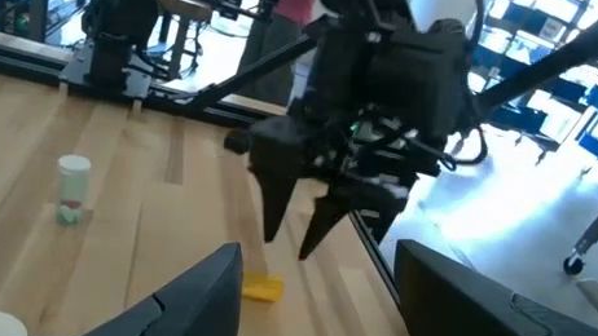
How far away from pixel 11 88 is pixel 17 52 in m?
0.109

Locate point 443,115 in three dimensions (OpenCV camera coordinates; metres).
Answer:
(0.105, -0.038, 0.314)

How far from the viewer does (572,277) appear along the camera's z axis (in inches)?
112.94

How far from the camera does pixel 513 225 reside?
3.325 m

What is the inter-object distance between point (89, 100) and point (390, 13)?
0.478m

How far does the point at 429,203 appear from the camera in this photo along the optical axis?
3.153 metres

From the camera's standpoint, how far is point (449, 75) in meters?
0.311

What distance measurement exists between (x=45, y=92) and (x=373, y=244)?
0.512m

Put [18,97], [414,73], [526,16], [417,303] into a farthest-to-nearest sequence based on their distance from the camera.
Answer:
[526,16] → [18,97] → [414,73] → [417,303]

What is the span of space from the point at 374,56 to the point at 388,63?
17 mm

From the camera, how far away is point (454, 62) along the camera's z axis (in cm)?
31.0

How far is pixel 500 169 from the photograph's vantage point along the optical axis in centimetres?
458.1

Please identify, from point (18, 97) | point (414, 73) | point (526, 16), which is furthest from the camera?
point (526, 16)

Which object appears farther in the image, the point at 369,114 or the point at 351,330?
the point at 351,330

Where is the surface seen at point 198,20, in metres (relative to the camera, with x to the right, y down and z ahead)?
(-0.449, -0.660, 1.880)

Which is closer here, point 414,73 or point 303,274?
point 414,73

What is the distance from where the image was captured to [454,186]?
3666 mm

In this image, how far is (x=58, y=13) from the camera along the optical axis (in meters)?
1.999

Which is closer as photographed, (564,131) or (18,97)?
(18,97)

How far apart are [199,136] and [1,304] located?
0.401 metres

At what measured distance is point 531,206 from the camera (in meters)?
3.920

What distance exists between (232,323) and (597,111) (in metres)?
5.730

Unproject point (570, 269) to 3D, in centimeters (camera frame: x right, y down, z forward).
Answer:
(186.4, 70.2, 291.6)
